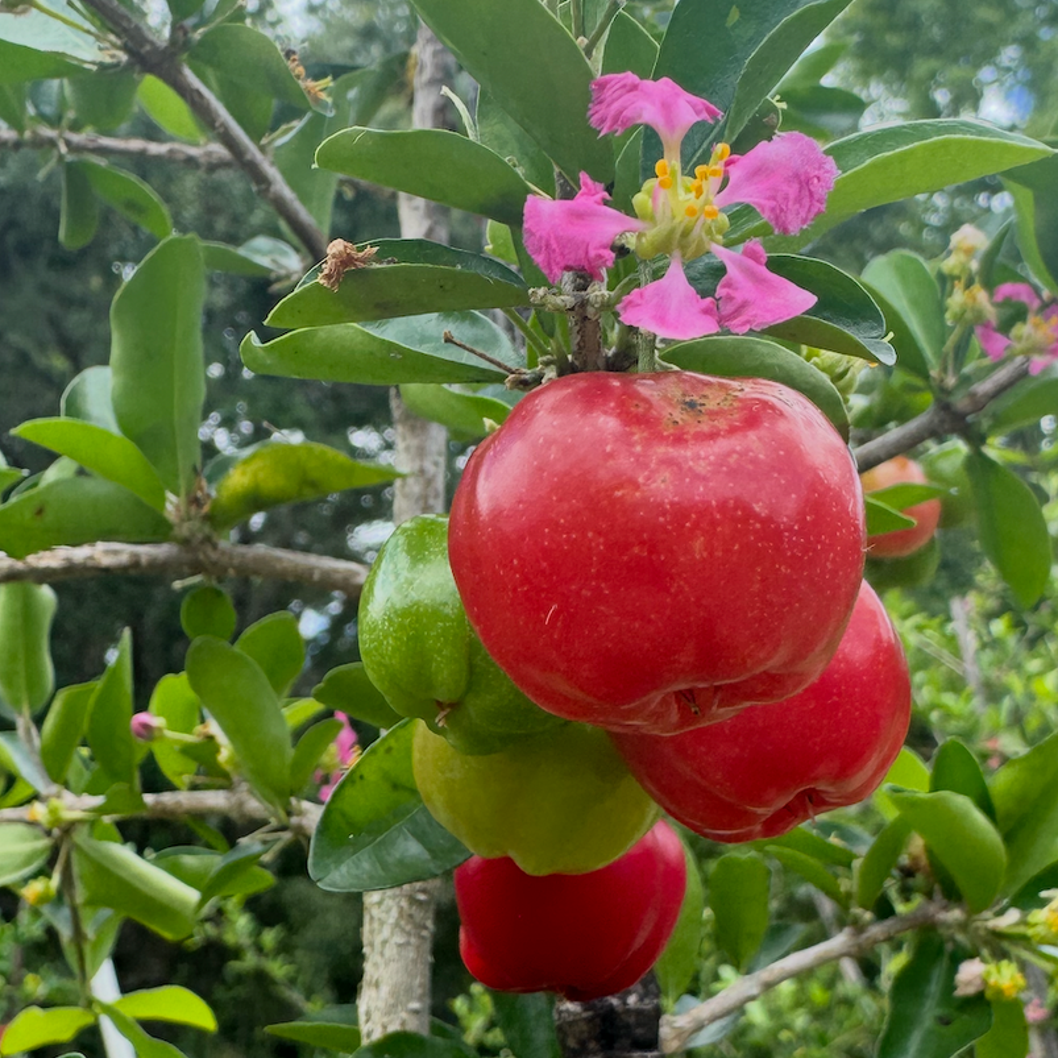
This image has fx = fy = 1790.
As far as I can tell, the yellow-green fruit @ (536, 799) is 5 inches from the camera.
As far as I can tell, the cluster of fruit @ (634, 656) is 4 inches from the camera.
As far as I can tell, the red cherry fruit @ (658, 547) is 4 inches from the camera.
As far as I can tell, the tree trunk @ (394, 945) is 8 inches from the camera.
As far as I can tell, the spot at (369, 854) is 6 inches from the camera.
As far as I can tell, the spot at (600, 671) is 4 inches from the camera.
Depth comparison of the spot at (590, 235) and the spot at (347, 839): the farther is the spot at (347, 839).
